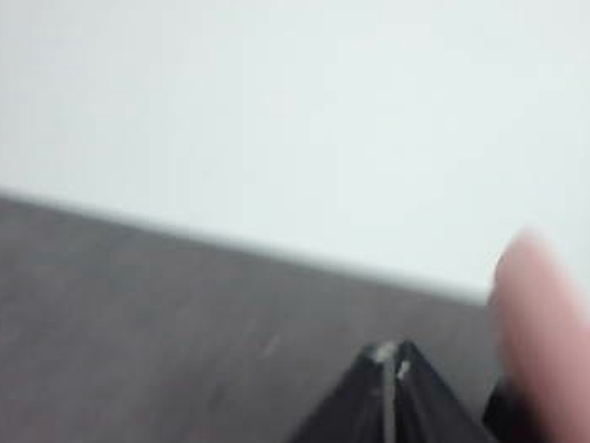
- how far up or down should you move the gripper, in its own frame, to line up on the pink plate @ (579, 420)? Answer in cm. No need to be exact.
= 12 down
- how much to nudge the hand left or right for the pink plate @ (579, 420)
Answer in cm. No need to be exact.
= 7 right
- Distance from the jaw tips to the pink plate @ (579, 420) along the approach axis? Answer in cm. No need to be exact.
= 14
